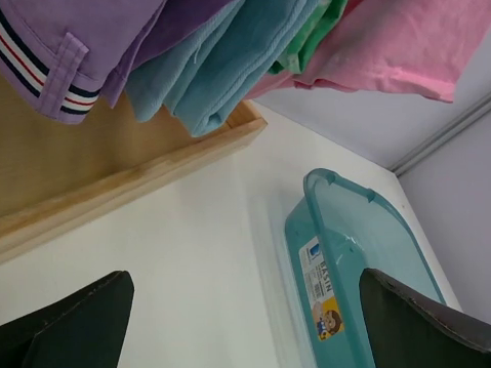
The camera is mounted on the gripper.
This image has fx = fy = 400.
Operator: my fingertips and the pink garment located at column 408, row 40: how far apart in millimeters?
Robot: About 236 millimetres.
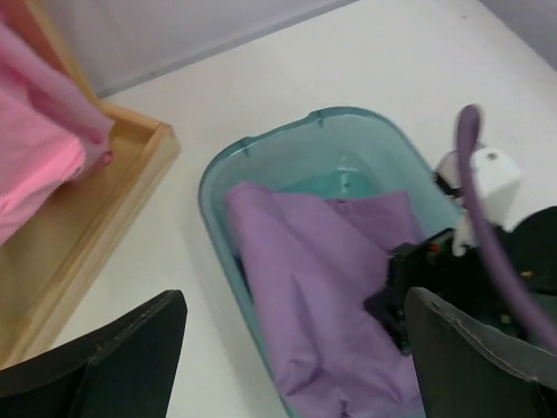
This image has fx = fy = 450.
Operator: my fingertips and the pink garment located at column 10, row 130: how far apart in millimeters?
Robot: About 202 millimetres.
